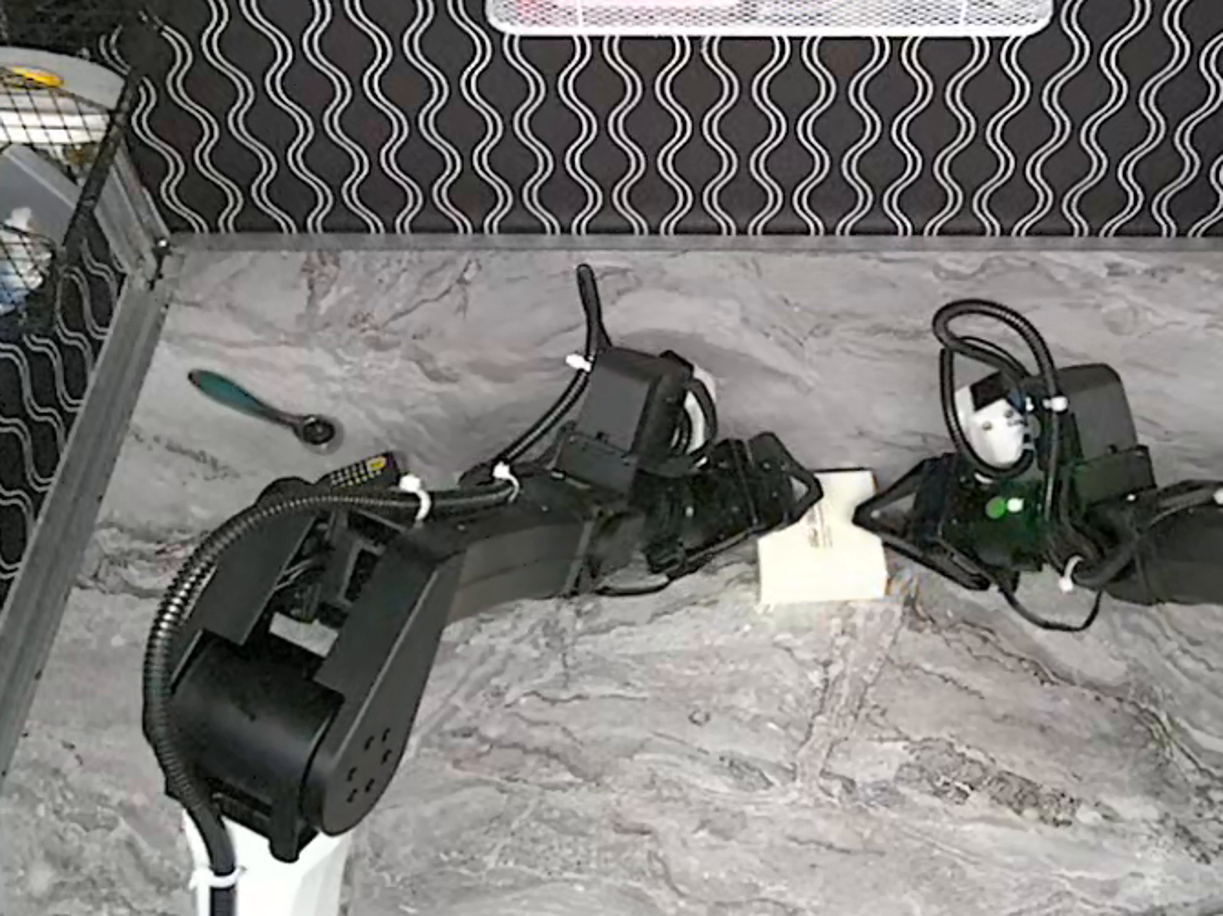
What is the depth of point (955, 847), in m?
0.890
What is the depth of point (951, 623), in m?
0.994
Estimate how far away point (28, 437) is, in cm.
108.3
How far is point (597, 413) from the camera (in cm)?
82.2
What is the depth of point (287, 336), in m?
1.164
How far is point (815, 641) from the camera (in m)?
0.984
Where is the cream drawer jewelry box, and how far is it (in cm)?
(829, 557), 99.4 cm
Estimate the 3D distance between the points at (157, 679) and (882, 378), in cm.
72.7
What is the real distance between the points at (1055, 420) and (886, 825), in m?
0.293
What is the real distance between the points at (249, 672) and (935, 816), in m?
0.513
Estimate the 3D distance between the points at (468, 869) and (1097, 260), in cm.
74.5
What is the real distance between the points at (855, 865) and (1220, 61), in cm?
70.7
